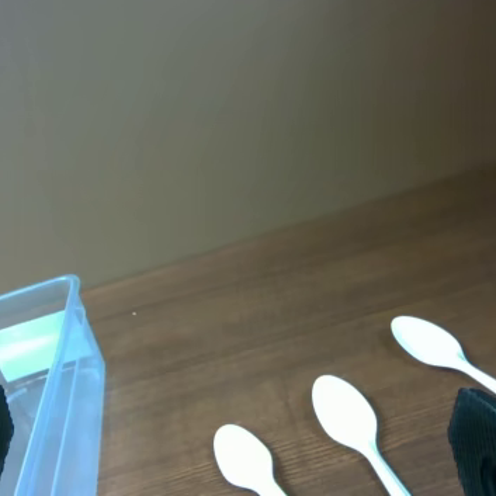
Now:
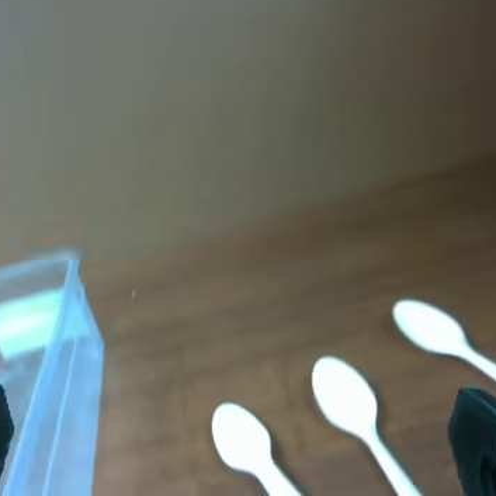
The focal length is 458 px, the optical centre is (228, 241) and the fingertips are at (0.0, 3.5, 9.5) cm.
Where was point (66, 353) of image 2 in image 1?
[68, 374]
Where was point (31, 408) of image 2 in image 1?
[35, 428]
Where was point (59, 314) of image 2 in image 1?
[61, 335]
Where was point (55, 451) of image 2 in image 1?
[58, 473]
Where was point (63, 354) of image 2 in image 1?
[65, 376]
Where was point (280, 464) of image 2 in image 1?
[282, 481]
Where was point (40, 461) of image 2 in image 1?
[44, 480]
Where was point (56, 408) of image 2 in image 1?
[59, 429]
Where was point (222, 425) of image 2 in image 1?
[224, 443]
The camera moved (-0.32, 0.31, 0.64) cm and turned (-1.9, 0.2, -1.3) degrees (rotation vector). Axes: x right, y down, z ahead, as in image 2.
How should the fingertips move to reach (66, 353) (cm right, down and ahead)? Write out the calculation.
In image 1: (68, 374)
Lens distortion: small
Corrected for the turn = (68, 374) rotated by (1.9, -0.2, 1.3) degrees = (65, 354)
Disparity in x = 65 − 66 = -1 px, too small to triangulate
Depth by eye ≈ 32.8 cm
Right of the camera = (x − centre x) × depth / focal length = (66 − 228) × 32.8 / 458 = -11.6 cm
Down from the camera = (y − centre y) × depth / focal length = (353 − 241) × 32.8 / 458 = 8.0 cm
From the fingertips = (right, down, depth) − fingertips = (-11.6, 8.0, 32.8) − (0.0, 3.5, 9.5) = (-11.6, 4.5, 23.3) cm
Between the fingers? no
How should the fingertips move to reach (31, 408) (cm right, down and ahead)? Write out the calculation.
In image 1: (35, 428)
Lens distortion: small
Corrected for the turn = (35, 428) rotated by (1.9, -0.2, 1.3) degrees = (32, 406)
Disparity in y = 406 − 408 = -2 px, too small to triangulate
Depth by eye ≈ 24.2 cm
Right of the camera = (x − centre x) × depth / focal length = (31 − 228) × 24.2 / 458 = -10.4 cm
Down from the camera = (y − centre y) × depth / focal length = (408 − 241) × 24.2 / 458 = 8.8 cm
From the fingertips = (right, down, depth) − fingertips = (-10.4, 8.8, 24.2) − (0.0, 3.5, 9.5) = (-10.4, 5.3, 14.7) cm
Between the fingers? no
